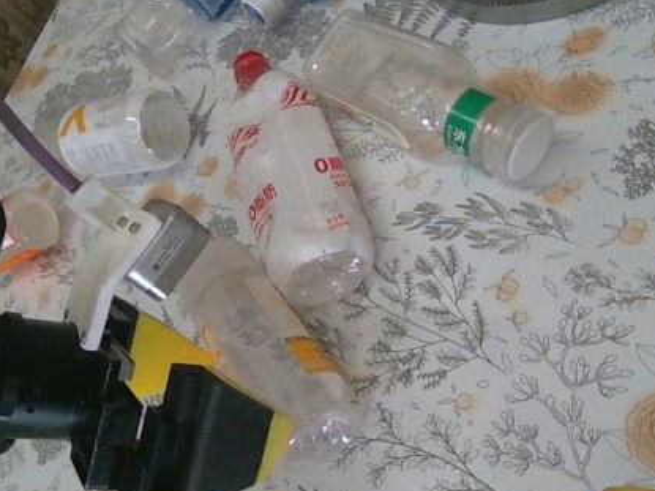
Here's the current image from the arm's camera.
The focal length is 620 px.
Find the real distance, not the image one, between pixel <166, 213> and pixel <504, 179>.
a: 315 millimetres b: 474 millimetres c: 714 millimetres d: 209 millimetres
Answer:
d
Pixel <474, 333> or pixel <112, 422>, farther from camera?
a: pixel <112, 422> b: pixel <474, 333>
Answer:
b
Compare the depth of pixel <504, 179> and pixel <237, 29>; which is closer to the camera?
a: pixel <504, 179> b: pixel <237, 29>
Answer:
a
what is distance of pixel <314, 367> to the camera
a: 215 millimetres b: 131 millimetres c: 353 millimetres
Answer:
c
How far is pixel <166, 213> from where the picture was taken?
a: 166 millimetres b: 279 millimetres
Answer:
b
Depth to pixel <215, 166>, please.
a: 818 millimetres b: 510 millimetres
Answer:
b
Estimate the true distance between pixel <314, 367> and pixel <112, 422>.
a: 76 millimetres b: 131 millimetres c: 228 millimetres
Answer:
b
